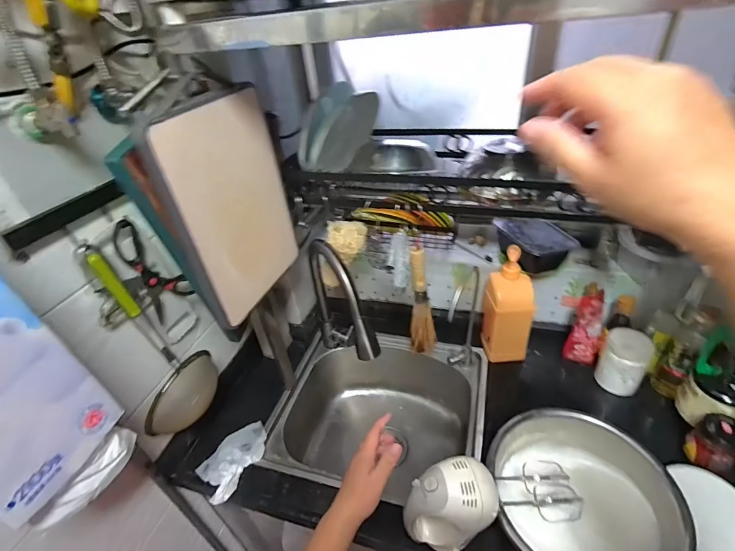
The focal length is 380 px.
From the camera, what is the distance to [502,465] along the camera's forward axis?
0.68 m

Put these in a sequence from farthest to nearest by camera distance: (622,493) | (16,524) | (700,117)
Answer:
(622,493) → (16,524) → (700,117)

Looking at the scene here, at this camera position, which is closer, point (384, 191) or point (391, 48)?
point (384, 191)

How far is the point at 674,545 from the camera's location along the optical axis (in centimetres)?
52.8

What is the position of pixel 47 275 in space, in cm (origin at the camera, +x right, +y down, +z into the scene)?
(-44.4, 0.0, 52.2)

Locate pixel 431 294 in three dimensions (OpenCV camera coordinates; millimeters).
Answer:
(169, 51, 998)

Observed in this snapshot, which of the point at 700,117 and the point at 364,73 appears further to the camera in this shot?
the point at 364,73

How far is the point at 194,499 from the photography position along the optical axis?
86.7 cm

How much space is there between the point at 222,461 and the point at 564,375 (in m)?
0.79

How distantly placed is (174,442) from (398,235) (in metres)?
0.62

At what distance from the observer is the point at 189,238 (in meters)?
0.52

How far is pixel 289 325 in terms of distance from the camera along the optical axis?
997 millimetres

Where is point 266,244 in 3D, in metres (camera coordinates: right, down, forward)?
(-0.181, -0.056, 0.673)

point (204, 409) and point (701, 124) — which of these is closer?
point (701, 124)

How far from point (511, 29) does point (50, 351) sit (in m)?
0.92

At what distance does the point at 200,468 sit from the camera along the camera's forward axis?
76.1cm

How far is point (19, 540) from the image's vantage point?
529 mm

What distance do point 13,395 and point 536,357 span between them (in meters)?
0.98

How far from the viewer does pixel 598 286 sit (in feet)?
2.72

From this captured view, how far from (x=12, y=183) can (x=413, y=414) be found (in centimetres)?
93.1

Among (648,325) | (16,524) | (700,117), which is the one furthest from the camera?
(648,325)

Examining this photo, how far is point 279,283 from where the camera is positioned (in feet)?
3.03

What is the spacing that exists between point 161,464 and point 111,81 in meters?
0.69
